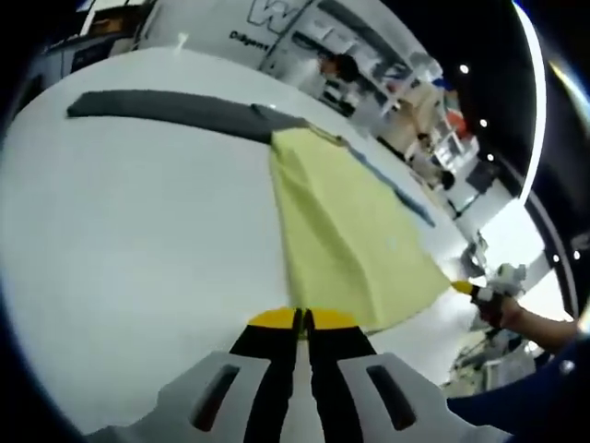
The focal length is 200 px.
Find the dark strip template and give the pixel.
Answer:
(175, 110)

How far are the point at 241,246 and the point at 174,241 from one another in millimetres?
48

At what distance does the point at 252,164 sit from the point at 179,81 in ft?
0.94

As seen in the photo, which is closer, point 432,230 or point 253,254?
point 253,254

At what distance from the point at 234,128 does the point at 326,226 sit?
0.572 feet

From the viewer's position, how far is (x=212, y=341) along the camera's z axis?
3.32 inches

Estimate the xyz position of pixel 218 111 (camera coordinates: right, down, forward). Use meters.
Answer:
(-0.123, -0.167, 0.244)

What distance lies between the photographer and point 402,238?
31.1cm

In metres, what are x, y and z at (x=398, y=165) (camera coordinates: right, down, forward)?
(0.578, -0.329, 1.010)

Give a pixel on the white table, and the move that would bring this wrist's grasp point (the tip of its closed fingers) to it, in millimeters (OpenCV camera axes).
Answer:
(138, 231), offset (-100, -45, -30)

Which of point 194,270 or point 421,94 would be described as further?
point 421,94

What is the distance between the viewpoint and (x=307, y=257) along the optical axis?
0.522 ft

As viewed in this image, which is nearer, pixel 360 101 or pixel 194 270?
pixel 194 270

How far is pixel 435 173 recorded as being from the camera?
7.024 ft

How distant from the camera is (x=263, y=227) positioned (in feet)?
0.52

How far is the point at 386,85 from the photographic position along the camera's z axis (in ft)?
7.61

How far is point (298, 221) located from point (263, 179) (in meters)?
0.06

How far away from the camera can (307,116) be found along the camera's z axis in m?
0.50

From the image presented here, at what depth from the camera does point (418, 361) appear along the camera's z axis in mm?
150
